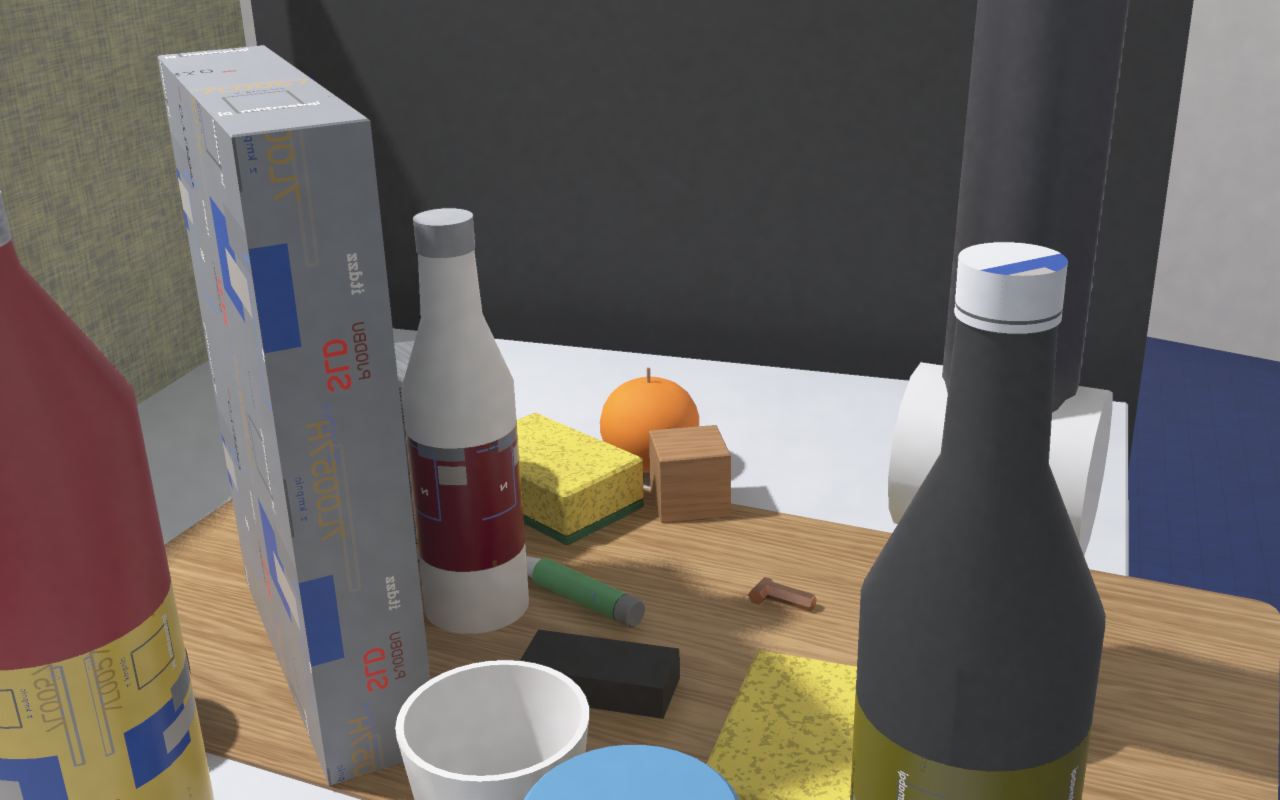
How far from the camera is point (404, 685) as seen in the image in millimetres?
634

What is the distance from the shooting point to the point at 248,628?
76.0 cm

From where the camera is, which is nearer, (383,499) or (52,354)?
(52,354)

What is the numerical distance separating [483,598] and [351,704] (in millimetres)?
130

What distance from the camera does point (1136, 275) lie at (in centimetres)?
102.9

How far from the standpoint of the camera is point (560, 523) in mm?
831

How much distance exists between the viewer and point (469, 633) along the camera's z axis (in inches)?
29.52

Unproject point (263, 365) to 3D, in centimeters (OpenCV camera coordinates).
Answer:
(-15.5, -1.4, 55.3)

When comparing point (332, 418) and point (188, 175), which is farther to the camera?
point (188, 175)

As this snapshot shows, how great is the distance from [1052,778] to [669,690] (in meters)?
0.292

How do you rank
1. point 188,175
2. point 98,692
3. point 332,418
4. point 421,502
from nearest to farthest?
point 98,692 < point 332,418 < point 188,175 < point 421,502

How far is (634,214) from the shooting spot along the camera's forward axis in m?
1.139

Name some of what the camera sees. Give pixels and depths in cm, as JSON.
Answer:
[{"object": "block", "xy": [611, 670], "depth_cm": 68.4}, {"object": "marker", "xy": [586, 591], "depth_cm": 76.2}]

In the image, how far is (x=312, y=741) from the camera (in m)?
0.660

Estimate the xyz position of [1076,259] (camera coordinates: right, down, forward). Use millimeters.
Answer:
(186, -60, 573)

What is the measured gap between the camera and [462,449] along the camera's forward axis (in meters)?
0.703

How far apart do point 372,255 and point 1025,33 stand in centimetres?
28.0

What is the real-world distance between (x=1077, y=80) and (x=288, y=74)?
0.348m
